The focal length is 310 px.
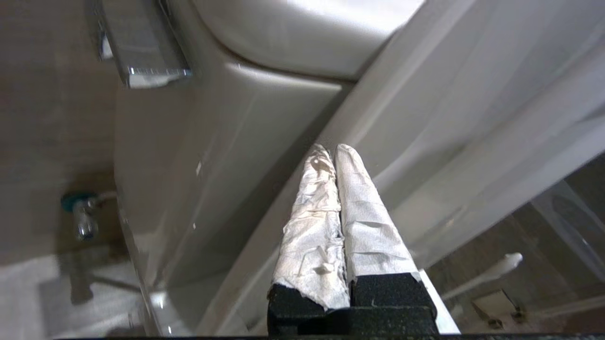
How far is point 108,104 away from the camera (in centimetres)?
47.4
